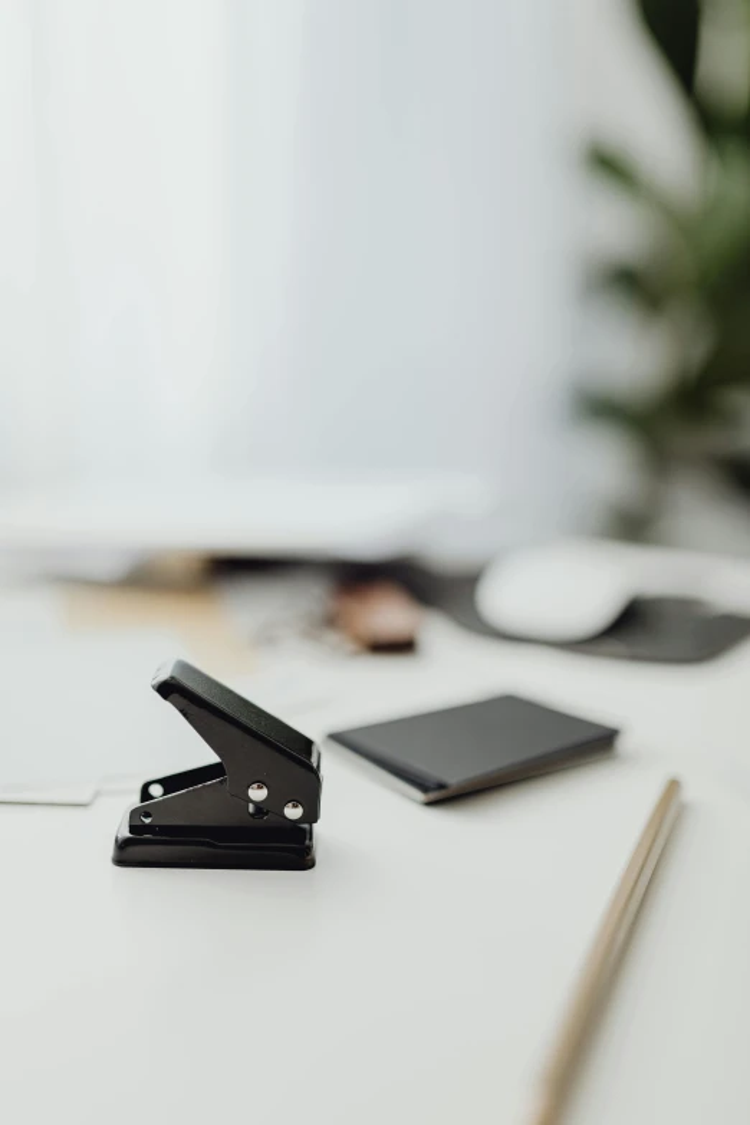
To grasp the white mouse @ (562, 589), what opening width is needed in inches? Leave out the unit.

2.3

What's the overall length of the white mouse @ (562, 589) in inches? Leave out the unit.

4.0

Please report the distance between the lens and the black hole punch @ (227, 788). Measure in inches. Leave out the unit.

23.7

